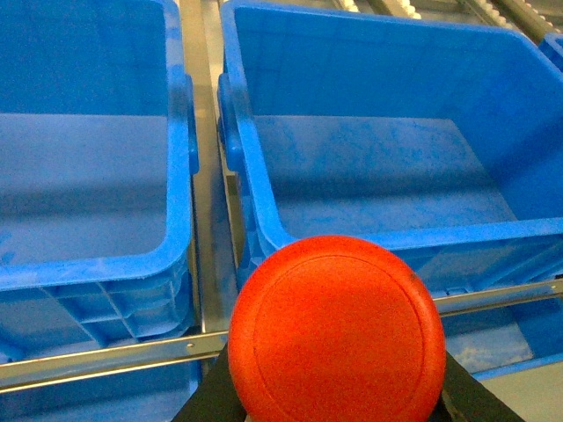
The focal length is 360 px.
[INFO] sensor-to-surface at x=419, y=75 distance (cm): 52.1
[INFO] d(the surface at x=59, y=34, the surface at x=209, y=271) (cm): 29.4
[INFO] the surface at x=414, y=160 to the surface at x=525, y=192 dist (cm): 15.8
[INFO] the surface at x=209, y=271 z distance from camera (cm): 36.3
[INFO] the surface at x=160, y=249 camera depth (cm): 21.1
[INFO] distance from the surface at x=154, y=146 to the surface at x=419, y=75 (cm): 38.5
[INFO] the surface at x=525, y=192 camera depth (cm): 50.9
